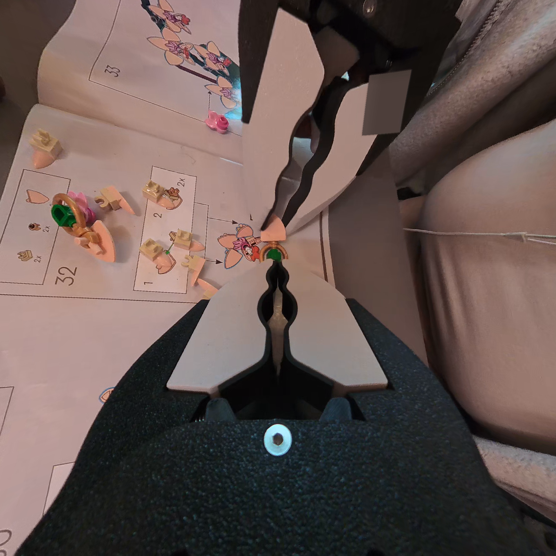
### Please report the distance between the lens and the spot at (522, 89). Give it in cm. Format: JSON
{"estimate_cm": 21.3}

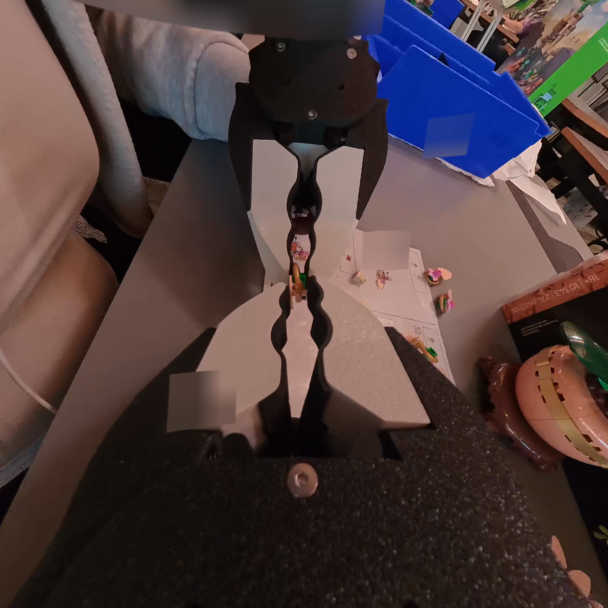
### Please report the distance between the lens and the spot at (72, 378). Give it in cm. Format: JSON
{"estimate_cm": 18.6}

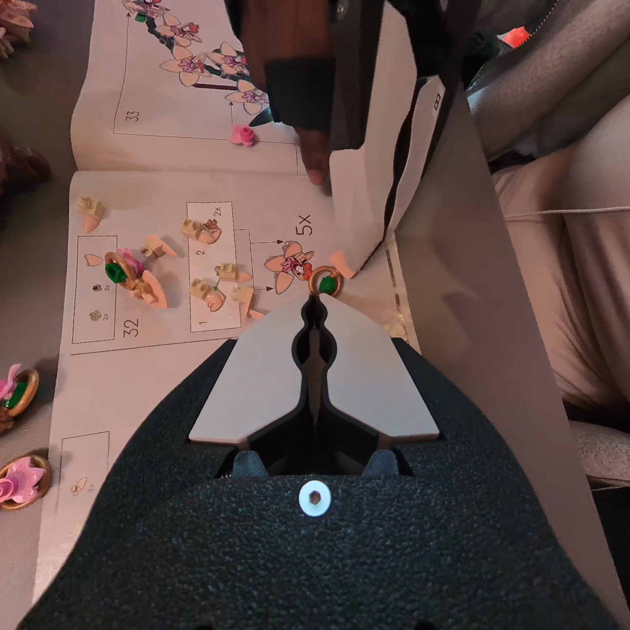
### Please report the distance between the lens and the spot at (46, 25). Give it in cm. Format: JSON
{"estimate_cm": 16.4}

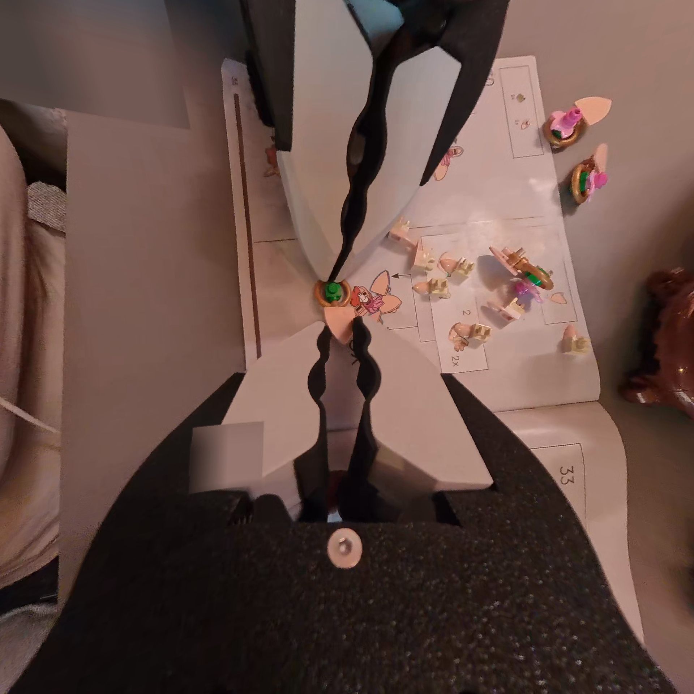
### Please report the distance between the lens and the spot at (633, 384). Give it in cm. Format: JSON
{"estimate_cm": 14.5}

